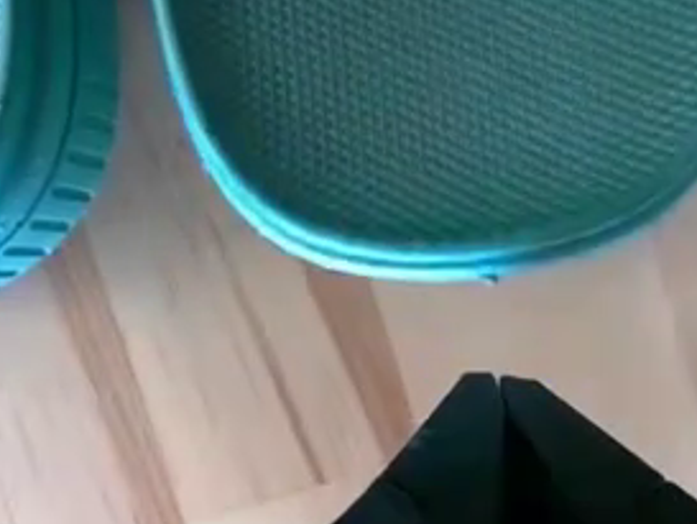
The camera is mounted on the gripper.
Which one is less deep in the scene, the green slides at (455, 37) or the spot at (139, 331)? Tell me briefly. -> The green slides at (455, 37), by the look of it.
Give me the direct distance from the spot at (407, 123) to the green slides at (455, 37). Tell me briefly. -> Close to 1.3 cm.
From the camera, how far is the spot at (682, 397)? Tell me briefly. -> That's 12.3 cm.
